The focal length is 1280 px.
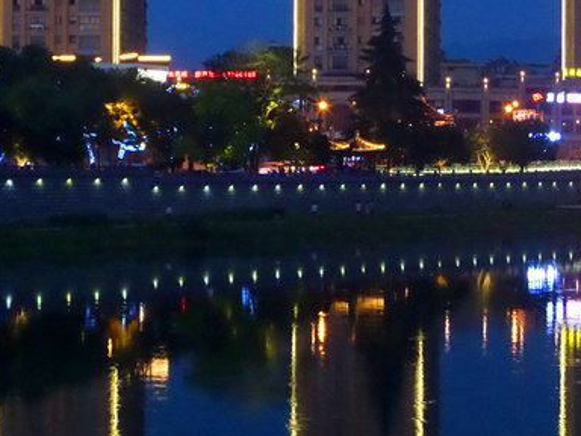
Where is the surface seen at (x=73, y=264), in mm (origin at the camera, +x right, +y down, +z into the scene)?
(-9205, 1971, 53899)

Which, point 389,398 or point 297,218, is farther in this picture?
point 297,218

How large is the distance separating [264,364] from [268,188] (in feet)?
134

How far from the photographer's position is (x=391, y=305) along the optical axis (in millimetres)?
45319

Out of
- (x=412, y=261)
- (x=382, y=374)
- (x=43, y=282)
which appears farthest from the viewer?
(x=412, y=261)

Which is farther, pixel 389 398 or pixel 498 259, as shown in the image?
pixel 498 259

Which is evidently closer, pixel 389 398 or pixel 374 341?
pixel 389 398

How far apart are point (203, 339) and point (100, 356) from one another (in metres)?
4.26

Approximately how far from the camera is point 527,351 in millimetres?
35299

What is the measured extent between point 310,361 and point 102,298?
542 inches

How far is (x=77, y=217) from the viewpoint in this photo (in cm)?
6277

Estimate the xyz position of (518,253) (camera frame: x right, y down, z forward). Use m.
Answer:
(11.67, 1.80, 66.97)

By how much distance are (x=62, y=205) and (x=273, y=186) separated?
14.7 meters

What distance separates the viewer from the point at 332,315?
42.1 m

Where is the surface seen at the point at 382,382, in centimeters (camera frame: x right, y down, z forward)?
(213, 385, 3051)

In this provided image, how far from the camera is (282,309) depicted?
143 ft

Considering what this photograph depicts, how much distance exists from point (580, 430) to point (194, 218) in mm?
42424

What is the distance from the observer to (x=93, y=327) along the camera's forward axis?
3849cm

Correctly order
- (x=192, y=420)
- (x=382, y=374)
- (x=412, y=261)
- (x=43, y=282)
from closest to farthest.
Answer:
(x=192, y=420) < (x=382, y=374) < (x=43, y=282) < (x=412, y=261)

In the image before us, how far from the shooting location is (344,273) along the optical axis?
5555 centimetres

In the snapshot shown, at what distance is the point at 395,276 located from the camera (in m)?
55.0

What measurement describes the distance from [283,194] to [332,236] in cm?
734

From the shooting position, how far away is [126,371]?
31.4 m
